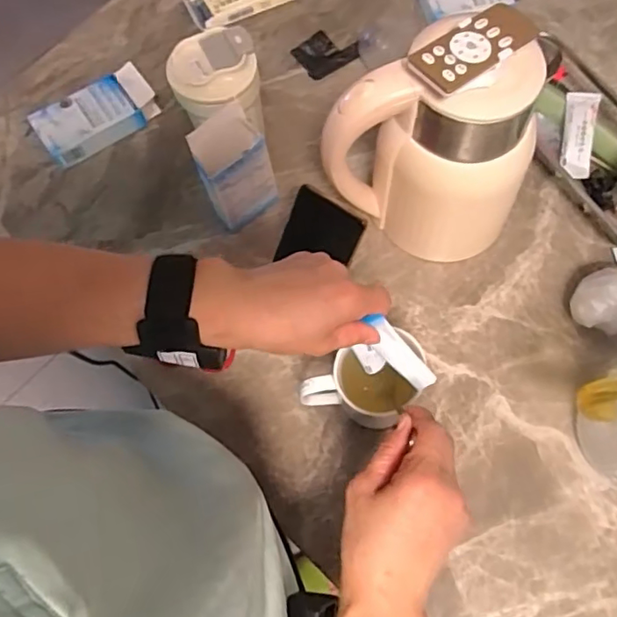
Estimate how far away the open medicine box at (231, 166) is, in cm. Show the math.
Edges: (214, 114), (257, 216)
Actual size ≈ 11.9 cm
Apparent size = sqrt((257 - 214)^2 + (216 - 114)^2) = 111 px
Focal length ≈ 560 px
Distance = focal length * actual size / apparent size = 560 * 11.9 / 111 = 60.0 cm
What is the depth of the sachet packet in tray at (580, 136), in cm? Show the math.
Edges: (584, 92), (575, 179)
Actual size ≈ 10.0 cm
Apparent size = sqrt((584 - 575)^2 + (179 - 92)^2) = 87 px
Distance = focal length * actual size / apparent size = 560 * 10.0 / 87 = 64.4 cm
